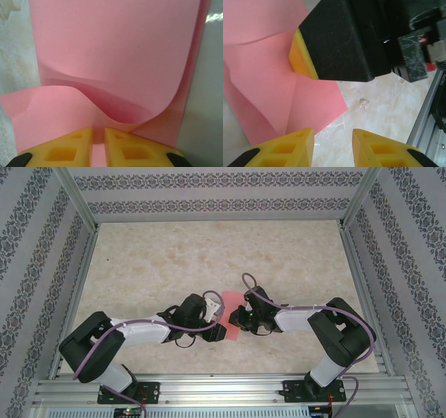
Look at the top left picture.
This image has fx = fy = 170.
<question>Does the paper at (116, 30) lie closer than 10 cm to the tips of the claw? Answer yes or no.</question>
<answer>Yes.</answer>
